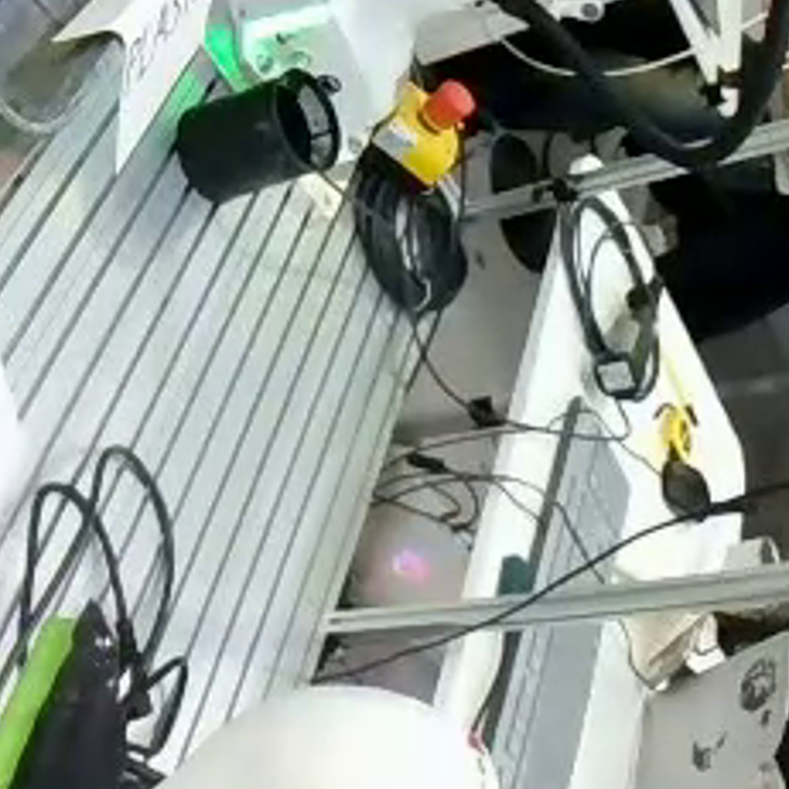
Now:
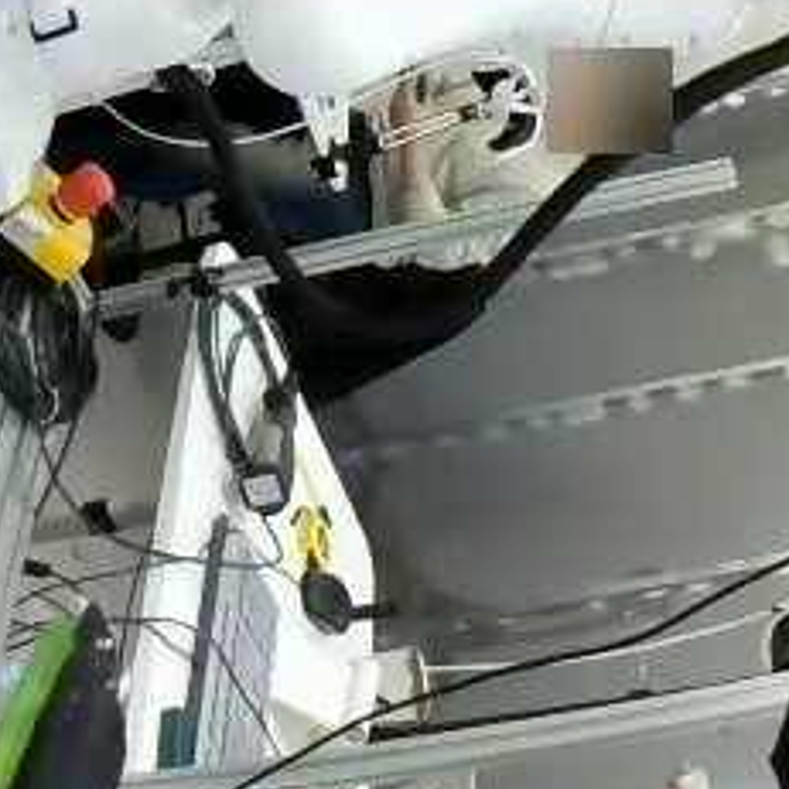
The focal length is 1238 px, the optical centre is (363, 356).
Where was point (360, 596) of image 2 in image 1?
[723, 490]
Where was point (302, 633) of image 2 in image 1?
[658, 517]
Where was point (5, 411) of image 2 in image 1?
[381, 298]
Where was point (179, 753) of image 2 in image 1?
[517, 593]
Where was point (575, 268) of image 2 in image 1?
out of view
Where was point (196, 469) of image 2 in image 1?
[554, 353]
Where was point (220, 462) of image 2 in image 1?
[578, 350]
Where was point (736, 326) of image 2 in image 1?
out of view
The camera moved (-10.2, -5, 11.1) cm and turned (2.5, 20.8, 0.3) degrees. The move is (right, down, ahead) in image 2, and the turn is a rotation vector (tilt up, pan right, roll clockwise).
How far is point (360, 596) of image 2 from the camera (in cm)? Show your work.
In image 1: (723, 490)
Lens distortion: too large to triangulate
Depth: about 153.3 cm
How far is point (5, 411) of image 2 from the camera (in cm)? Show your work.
In image 1: (381, 298)
Lens distortion: too large to triangulate
Depth: about 97.7 cm
